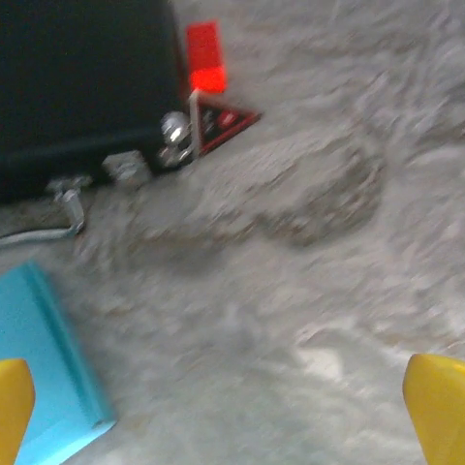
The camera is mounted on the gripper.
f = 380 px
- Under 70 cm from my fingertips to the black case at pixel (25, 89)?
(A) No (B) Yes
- (B)
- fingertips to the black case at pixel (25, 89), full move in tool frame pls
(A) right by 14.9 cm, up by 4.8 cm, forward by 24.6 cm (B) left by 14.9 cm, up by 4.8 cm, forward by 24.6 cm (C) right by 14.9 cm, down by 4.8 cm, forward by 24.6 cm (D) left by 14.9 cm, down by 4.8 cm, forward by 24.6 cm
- (B)
